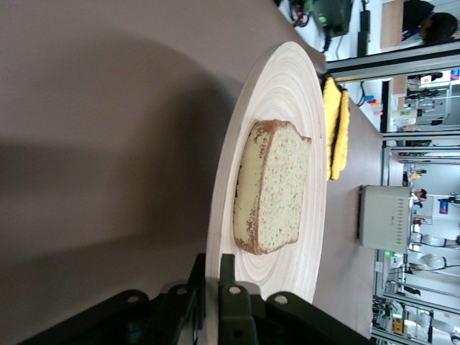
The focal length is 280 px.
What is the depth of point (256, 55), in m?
0.374
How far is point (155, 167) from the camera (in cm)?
23.6
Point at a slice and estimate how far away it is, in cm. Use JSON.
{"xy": [272, 175], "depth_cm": 21.8}
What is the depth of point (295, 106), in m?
0.285
